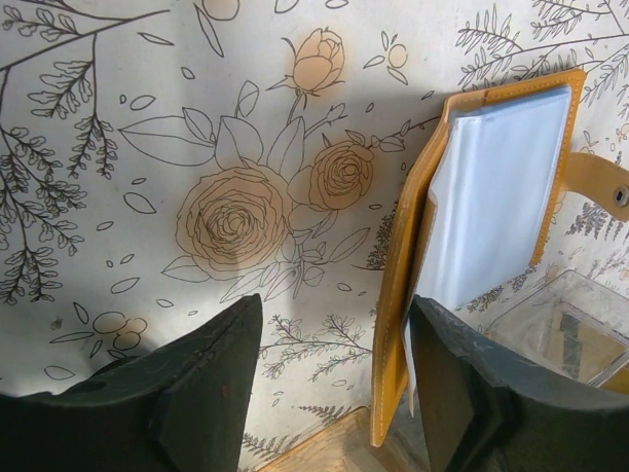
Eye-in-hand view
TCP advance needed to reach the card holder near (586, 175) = 9 centimetres
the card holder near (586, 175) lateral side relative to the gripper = Right
